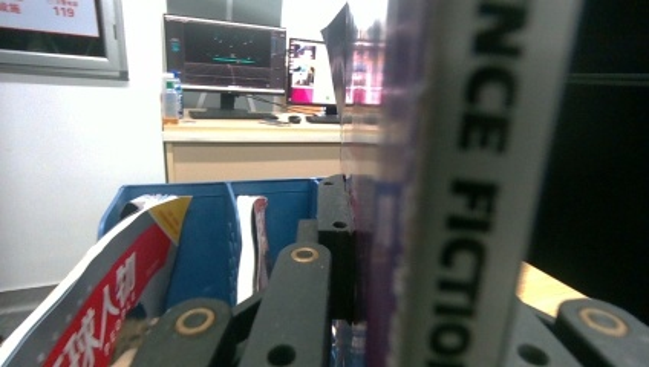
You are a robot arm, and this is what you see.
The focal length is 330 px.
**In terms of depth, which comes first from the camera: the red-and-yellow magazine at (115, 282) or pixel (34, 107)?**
The nearer one is the red-and-yellow magazine at (115, 282).

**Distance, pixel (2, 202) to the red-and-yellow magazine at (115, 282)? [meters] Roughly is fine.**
It comes to 1.44 meters.

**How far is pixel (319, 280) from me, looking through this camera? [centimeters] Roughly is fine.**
I'd estimate 7 centimeters.

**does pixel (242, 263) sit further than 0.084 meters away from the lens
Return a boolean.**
true

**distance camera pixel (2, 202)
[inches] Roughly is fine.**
47 inches, roughly.

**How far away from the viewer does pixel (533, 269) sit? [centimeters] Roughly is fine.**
Close to 74 centimeters.

